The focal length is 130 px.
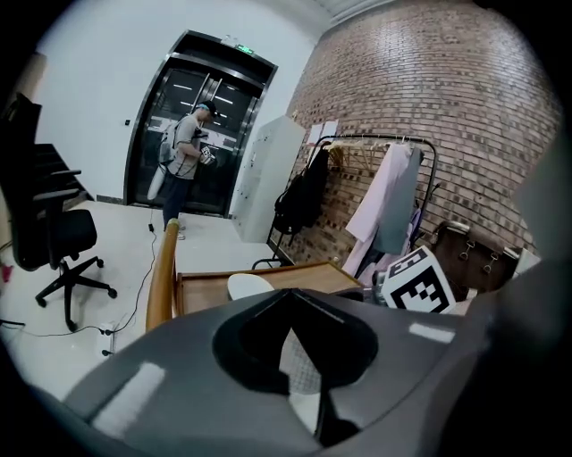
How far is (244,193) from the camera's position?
207.5 cm

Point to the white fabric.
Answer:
[299, 362]

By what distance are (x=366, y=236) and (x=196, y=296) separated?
66.4 cm

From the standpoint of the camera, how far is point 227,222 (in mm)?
2387

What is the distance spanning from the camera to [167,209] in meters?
1.20

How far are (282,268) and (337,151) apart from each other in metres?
0.98

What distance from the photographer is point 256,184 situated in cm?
176.8

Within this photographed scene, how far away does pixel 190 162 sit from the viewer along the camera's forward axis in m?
1.13

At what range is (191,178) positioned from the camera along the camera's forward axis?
123.4cm

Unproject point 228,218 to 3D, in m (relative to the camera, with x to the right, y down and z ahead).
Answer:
(-1.157, -0.130, 2.539)

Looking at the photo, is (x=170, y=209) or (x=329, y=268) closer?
(x=329, y=268)

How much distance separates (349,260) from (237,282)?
0.64 m

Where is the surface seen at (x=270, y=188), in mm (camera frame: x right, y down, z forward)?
(-226, -495, 1801)

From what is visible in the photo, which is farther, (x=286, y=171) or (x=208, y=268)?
(x=286, y=171)

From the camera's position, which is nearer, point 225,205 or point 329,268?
point 329,268

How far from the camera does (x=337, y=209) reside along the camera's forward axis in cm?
124.4

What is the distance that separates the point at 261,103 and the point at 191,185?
195.4 centimetres

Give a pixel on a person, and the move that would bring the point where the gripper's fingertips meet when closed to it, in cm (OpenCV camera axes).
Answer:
(184,157), offset (-102.1, -72.2, 95.5)

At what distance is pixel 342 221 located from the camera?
118.8cm
